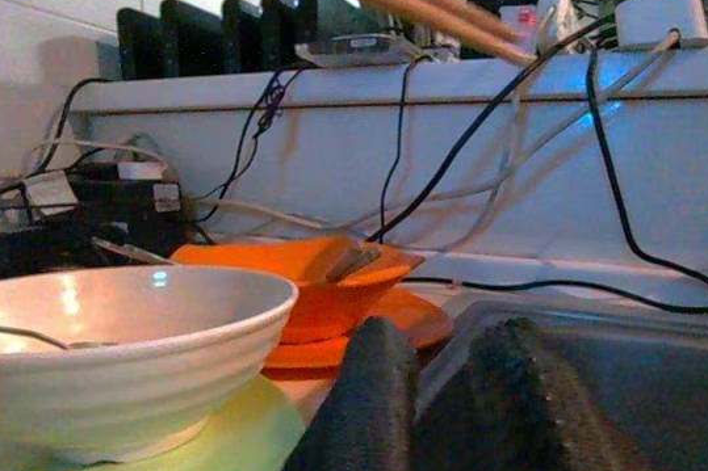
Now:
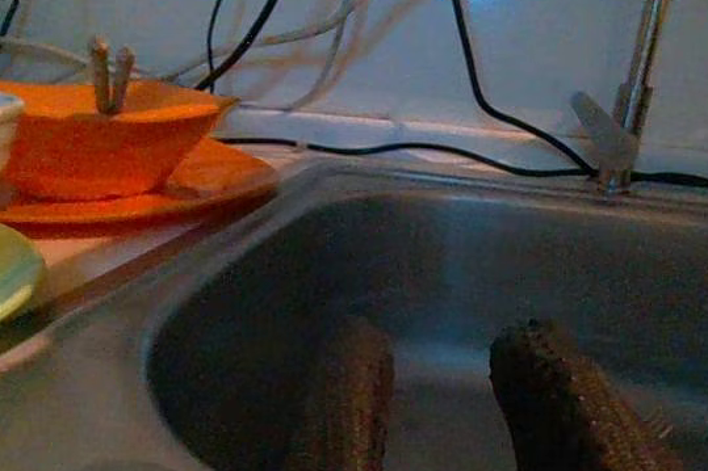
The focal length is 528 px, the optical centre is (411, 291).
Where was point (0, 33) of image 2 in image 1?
[219, 197]
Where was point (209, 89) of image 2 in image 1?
[379, 238]
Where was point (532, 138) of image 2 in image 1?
[683, 276]
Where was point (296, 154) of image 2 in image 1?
[452, 290]
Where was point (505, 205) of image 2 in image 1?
[662, 345]
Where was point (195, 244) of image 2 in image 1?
hidden
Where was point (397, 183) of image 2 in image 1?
[552, 322]
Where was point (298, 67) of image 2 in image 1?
[455, 215]
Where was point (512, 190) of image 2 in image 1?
[669, 330]
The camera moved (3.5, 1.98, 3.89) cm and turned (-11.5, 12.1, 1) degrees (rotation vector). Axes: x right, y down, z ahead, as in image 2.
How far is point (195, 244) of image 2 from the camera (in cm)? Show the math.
Match in image 1: hidden, so can't triangulate
Estimated depth: about 27.0 cm
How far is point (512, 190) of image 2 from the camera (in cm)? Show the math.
Match in image 1: (669, 330)
Lens distortion: small
Corrected for the turn = (669, 330) rotated by (11.5, -12.1, -1) degrees = (543, 221)
Parallax in x = 543 - 512 = 31 px
Pixels from centre = 543 - 411 = 132 px
Depth = (focal length * move right - pixels from centre * move ahead) / parallax = (528 * 3.5 - 132 * 3.89) / 31 = (1848 - 513.48) / 31 = 1334.52 / 31 = 43.0 cm
